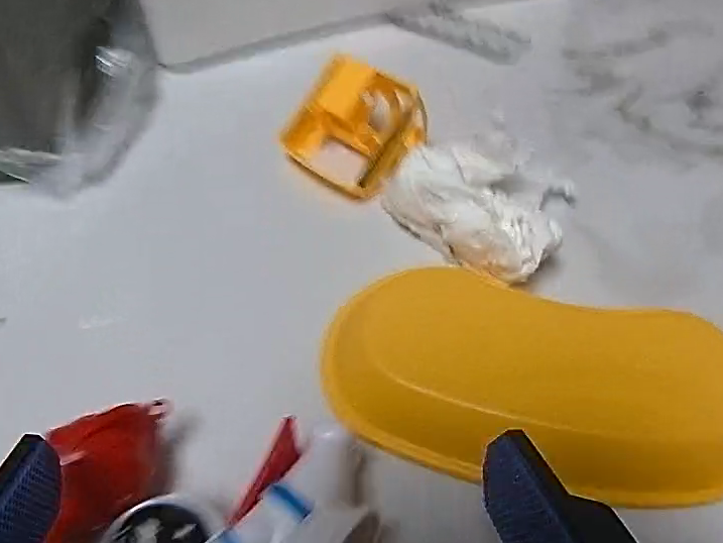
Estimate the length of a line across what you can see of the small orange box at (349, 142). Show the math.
True span ≈ 4.3 cm
Edge pixels: (322, 184), (393, 76)
Apparent span = √((393 - 322)² + (184 - 76)²) = 129 px
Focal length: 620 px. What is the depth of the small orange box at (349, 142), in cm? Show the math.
Distance = focal length × true span / apparent span = 620 × 4.3 / 129 = 20.7 cm
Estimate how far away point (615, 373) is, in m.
0.129
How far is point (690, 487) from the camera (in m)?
0.117
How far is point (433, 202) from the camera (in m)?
0.166
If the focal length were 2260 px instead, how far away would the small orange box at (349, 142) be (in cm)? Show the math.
Distance = focal length × true span / apparent span = 2260 × 4.3 / 129 = 75.3 cm
